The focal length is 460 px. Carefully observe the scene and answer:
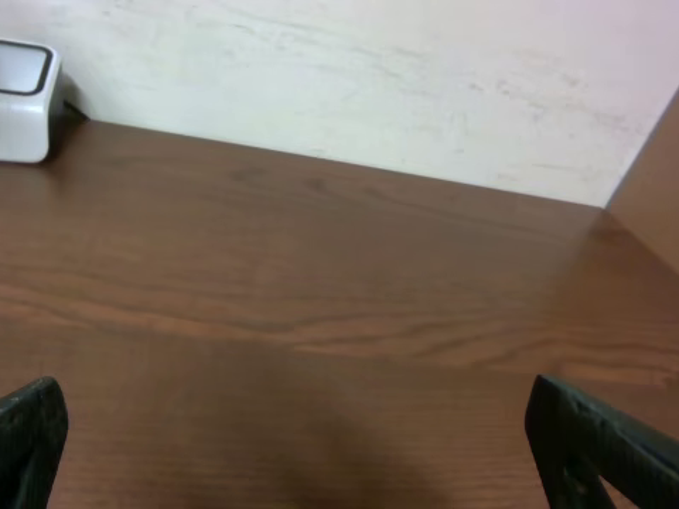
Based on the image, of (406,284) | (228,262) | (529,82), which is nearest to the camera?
(228,262)

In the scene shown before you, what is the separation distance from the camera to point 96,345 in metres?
0.28

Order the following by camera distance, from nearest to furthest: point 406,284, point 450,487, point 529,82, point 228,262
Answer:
point 450,487, point 228,262, point 406,284, point 529,82

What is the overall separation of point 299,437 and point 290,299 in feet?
0.40

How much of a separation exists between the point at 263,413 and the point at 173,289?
0.13 metres

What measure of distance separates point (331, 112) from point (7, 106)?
35.5 cm

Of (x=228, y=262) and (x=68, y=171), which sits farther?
(x=68, y=171)

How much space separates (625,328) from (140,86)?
58.2cm

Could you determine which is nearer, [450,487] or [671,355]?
[450,487]

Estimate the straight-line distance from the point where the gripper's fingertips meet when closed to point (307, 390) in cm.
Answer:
21.4

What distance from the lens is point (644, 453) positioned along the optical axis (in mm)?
66

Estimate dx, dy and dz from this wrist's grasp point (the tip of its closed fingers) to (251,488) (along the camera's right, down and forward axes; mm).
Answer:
(-36, 89, 144)

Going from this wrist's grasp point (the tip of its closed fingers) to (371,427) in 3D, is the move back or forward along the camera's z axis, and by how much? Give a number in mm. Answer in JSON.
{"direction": "forward", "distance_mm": 198}

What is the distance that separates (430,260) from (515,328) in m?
0.10

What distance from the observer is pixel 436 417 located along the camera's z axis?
1.024ft

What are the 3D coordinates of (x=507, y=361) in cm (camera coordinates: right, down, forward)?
(13.1, 8.5, 37.9)

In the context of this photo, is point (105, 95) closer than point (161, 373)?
No

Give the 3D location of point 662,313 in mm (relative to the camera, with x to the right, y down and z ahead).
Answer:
(330, 60, 506)

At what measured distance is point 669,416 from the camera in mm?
378

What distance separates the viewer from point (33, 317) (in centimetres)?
28.5

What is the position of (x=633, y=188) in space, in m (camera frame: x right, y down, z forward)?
(0.403, -0.091, 0.676)

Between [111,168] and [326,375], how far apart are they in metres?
0.32

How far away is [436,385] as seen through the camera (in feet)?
1.10

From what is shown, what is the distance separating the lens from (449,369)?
1.159 feet

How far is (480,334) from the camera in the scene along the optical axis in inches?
15.70

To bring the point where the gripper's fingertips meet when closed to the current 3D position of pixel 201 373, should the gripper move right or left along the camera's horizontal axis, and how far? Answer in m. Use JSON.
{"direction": "left", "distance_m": 0.079}

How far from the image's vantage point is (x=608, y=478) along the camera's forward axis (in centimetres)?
7.3
